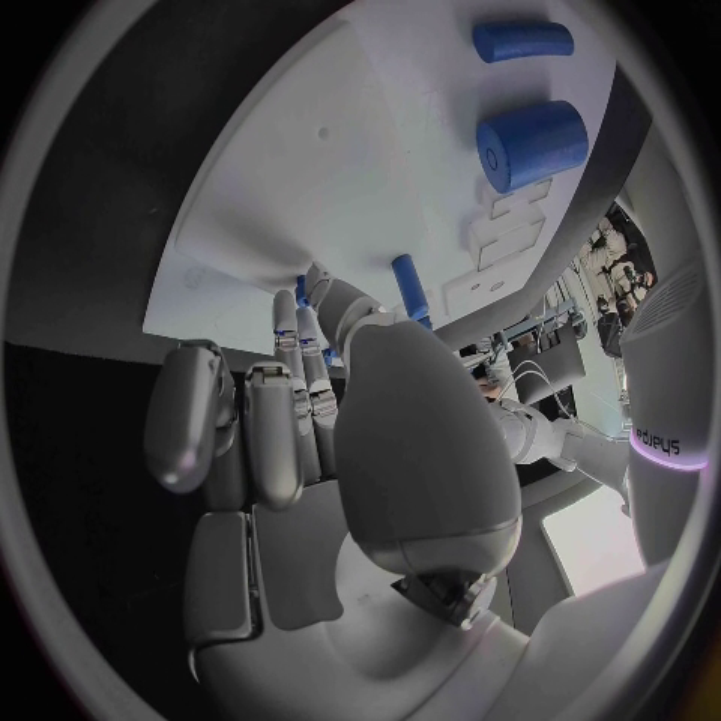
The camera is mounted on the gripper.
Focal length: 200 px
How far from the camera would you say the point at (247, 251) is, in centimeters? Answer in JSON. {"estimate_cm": 10.3}
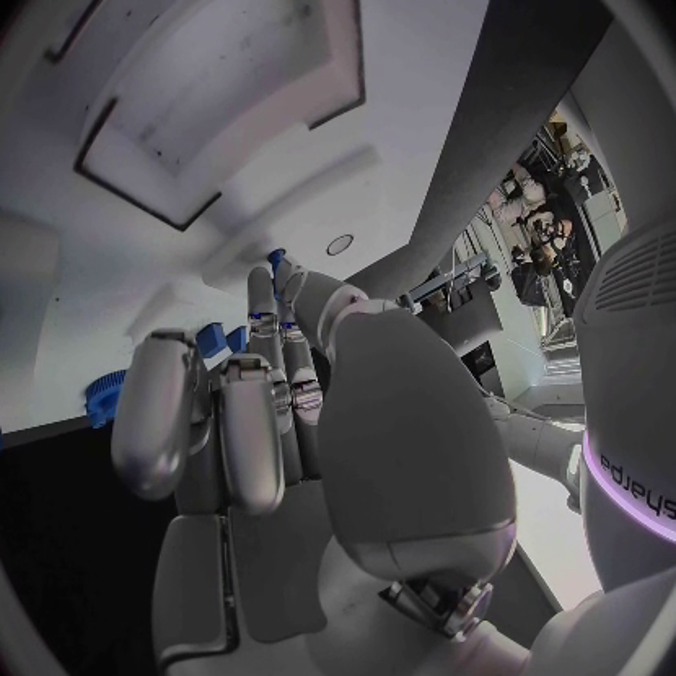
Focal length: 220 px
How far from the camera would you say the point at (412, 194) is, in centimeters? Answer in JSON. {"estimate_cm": 15.6}
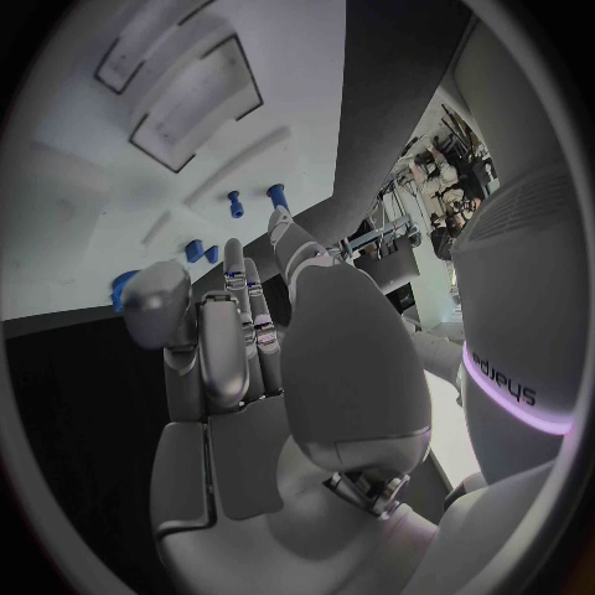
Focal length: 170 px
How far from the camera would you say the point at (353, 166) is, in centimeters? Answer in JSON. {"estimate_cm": 21.6}
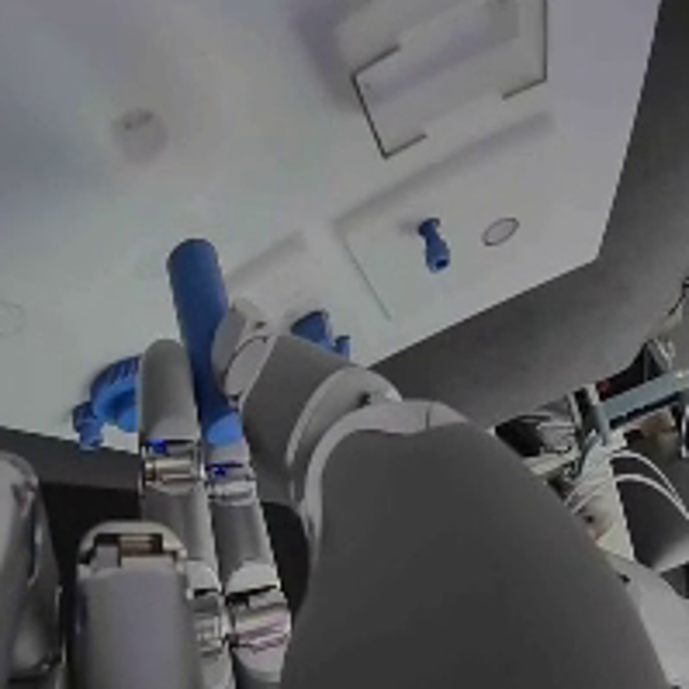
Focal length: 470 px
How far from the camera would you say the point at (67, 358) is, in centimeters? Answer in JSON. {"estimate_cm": 22.9}
